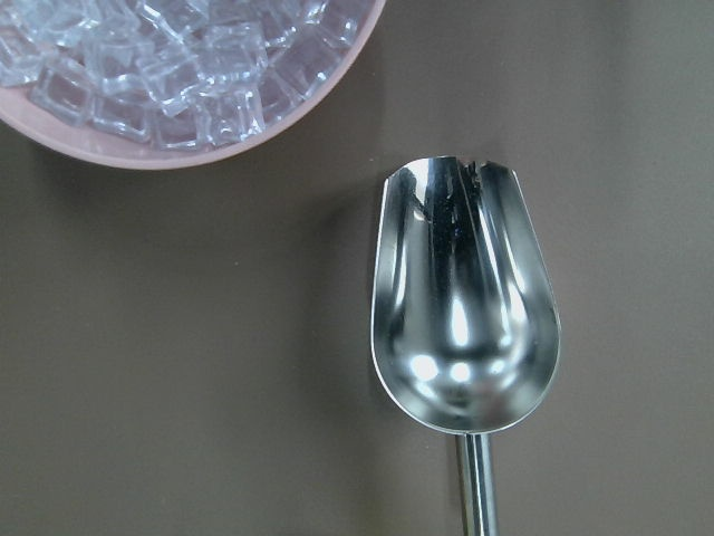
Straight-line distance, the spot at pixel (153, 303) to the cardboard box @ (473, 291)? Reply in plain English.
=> I don't see a cardboard box.
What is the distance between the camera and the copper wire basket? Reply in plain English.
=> I can't tell, because I don't see any copper wire basket.
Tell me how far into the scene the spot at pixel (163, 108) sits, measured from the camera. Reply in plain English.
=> The depth of the spot at pixel (163, 108) is 8.9 in.
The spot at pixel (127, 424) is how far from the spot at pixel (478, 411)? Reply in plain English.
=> Taking depth into account, the spot at pixel (478, 411) and the spot at pixel (127, 424) are 8.4 in apart.
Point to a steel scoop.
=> (464, 312)
